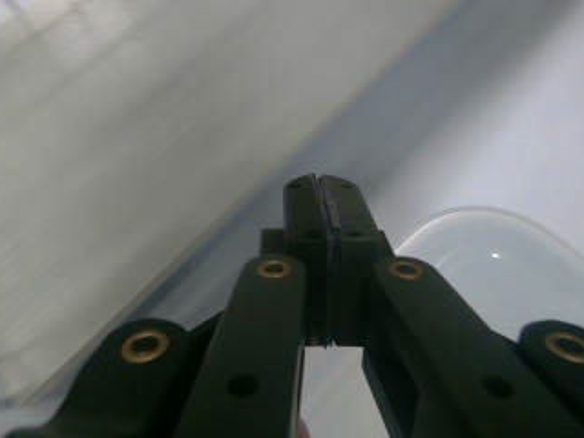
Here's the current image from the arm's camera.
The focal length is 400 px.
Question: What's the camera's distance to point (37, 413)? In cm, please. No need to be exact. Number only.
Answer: 15

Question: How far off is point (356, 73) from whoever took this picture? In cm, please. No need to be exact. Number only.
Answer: 18

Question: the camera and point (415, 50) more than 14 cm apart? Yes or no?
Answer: yes

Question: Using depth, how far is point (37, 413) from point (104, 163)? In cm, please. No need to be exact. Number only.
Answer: 10

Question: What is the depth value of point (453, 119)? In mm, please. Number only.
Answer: 190

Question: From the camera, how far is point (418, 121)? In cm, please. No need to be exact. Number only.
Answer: 19

